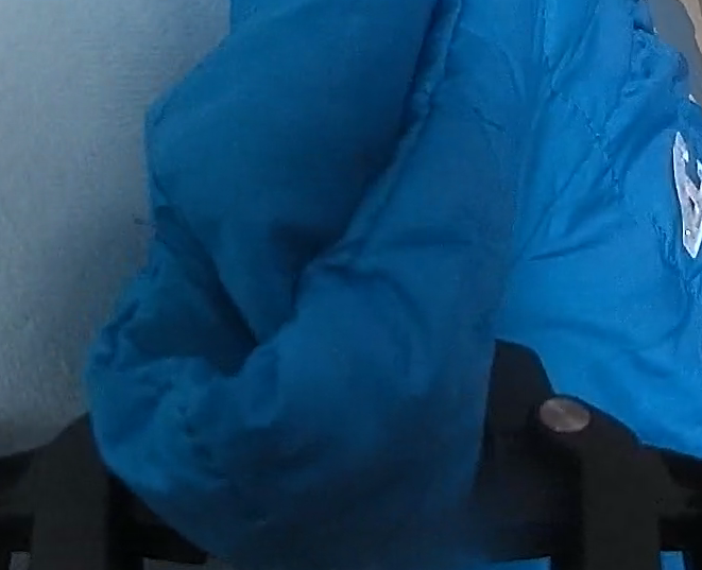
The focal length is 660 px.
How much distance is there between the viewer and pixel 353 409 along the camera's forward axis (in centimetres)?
7.0

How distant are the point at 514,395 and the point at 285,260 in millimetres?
36

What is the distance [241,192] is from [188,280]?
0.043 feet

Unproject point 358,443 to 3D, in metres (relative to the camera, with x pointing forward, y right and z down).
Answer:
(0.070, 0.001, 0.017)

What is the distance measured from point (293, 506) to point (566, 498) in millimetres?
32

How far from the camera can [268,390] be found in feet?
0.22

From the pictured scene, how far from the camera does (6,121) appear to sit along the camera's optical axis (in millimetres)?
107

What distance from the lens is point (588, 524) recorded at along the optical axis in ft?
0.22

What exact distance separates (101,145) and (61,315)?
35 millimetres

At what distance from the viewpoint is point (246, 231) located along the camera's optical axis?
0.08m

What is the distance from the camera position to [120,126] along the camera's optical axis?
0.410 ft

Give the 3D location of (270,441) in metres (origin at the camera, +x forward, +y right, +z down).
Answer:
(0.067, -0.008, 0.016)

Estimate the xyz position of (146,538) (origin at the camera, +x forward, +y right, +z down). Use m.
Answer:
(0.073, -0.024, 0.032)

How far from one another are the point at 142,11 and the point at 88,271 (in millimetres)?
61

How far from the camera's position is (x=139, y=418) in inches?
2.85

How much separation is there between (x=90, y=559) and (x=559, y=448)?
5.5cm

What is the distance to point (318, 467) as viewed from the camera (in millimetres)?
69

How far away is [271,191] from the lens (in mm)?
82
